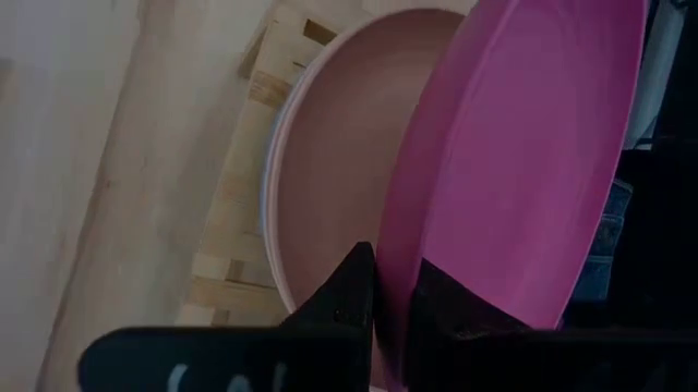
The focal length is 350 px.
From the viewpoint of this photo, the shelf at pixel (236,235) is 7 inches away.
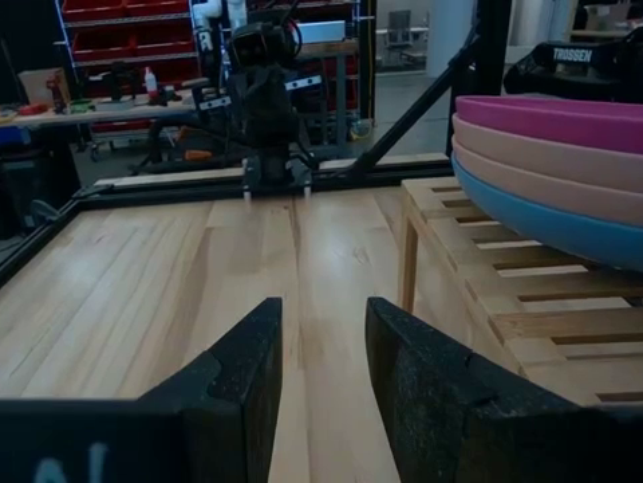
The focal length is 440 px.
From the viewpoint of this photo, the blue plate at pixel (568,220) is 7 inches away.
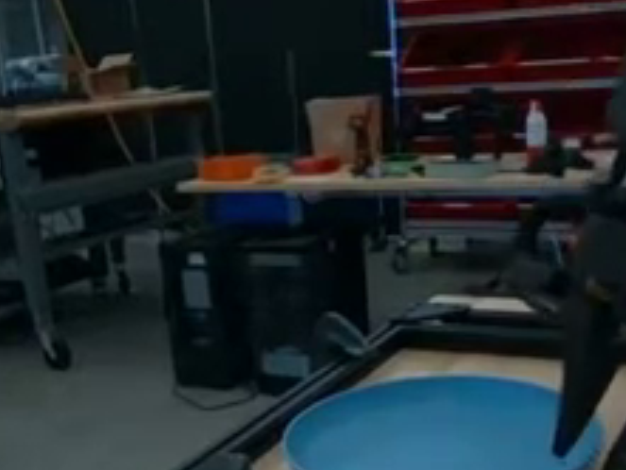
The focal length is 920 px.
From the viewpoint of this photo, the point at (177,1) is 174 inches away.
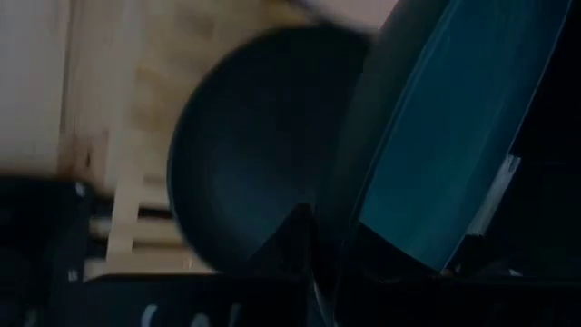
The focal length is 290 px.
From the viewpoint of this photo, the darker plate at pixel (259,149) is 7 inches away.
